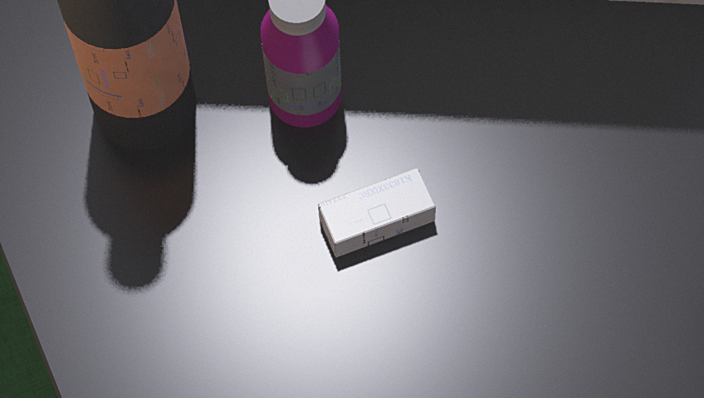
what is distance between the bottle near (301, 60) and the box near (377, 212)
Answer in meters.
Answer: 0.095
What's the depth to the bottle near (301, 60)? Answer in meters.
Answer: 0.917
Estimate the camera's range to the box near (377, 212). Answer in meters.
Answer: 0.938
How far into the scene is the surface at (140, 55), counting from the camera? Answer in meters.
Answer: 0.886
Report the depth value at the surface at (530, 231). Answer in meters.
Answer: 0.954
What's the z-distance of the surface at (61, 38) from the camera? Answer in meters.
Answer: 1.013
Tell me how far into the scene the surface at (258, 300) sits, measured from the camera. Answer in meters.
Answer: 0.939
Depth reading at the surface at (193, 111)? Answer in meters.
Answer: 0.986
